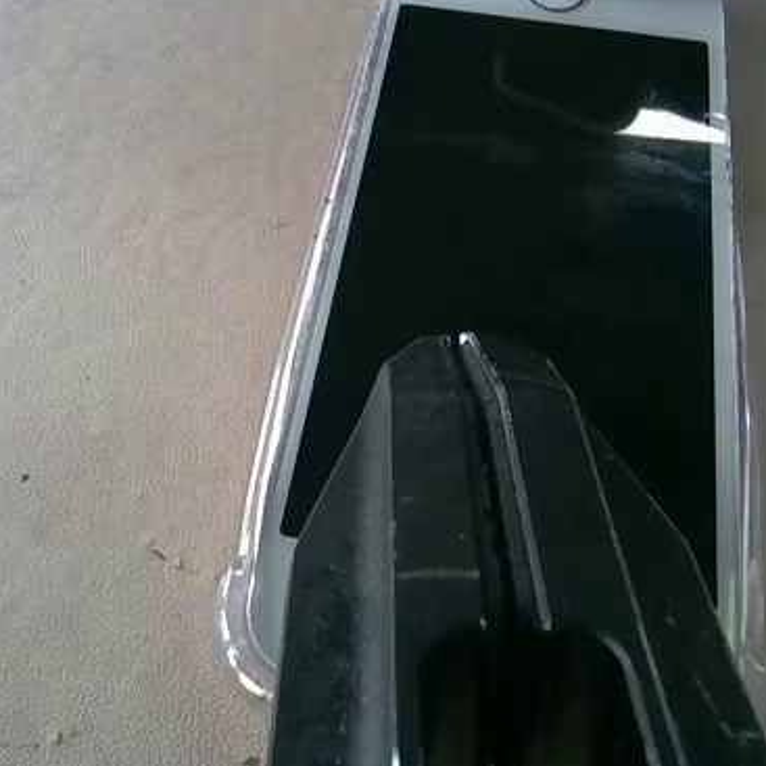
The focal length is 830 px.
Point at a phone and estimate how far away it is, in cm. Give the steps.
Location: (531, 186)
Endpoints: (291, 325), (737, 297)
Apparent size = √((737 − 291)² + (325 − 297)²) = 447 px
Actual size ≈ 6.4 cm
Distance from the camera = focal length × actual size ÷ apparent size = 830 × 6.4 ÷ 447 = 11.9 cm
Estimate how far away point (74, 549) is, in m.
0.103
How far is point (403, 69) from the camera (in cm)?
13.8
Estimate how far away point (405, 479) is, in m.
0.065
